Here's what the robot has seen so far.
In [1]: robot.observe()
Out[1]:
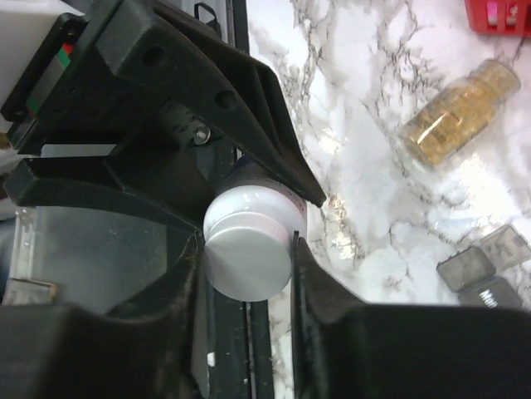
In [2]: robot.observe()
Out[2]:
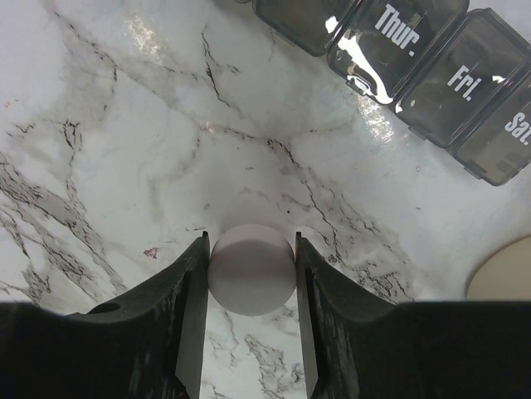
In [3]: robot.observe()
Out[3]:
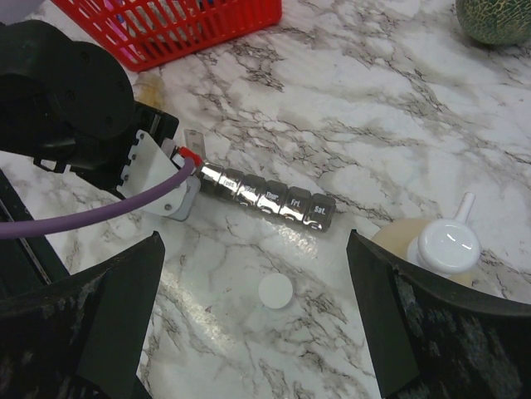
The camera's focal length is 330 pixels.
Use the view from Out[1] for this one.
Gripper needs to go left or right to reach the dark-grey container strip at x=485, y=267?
Right
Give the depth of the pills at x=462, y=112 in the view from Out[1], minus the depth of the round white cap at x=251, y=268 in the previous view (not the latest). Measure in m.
0.136 m
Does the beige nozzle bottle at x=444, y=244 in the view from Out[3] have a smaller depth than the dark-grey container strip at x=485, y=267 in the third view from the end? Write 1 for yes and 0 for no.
1
